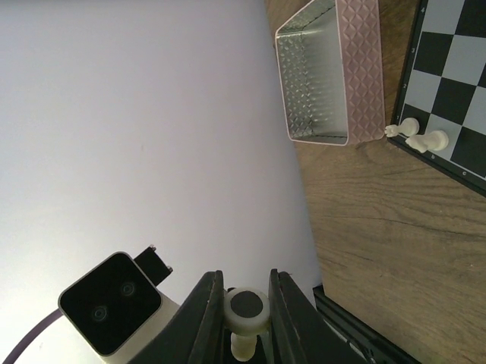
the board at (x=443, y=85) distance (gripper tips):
25.1 cm
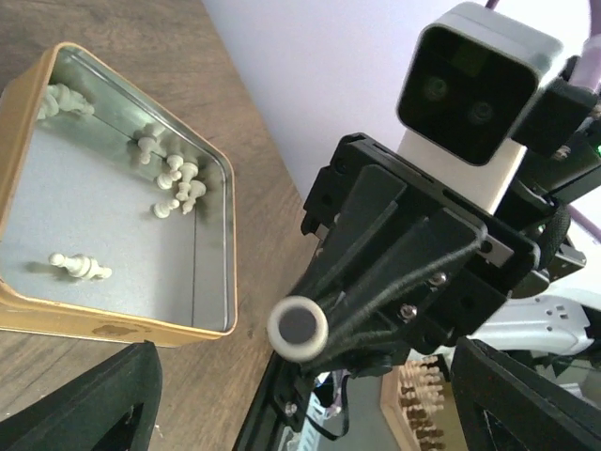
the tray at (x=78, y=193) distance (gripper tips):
26.1 cm
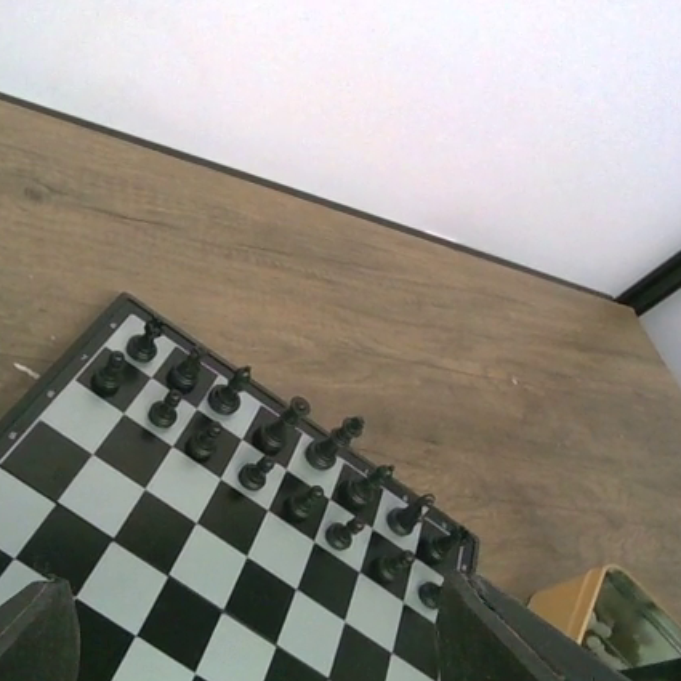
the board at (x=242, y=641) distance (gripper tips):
22.1 cm
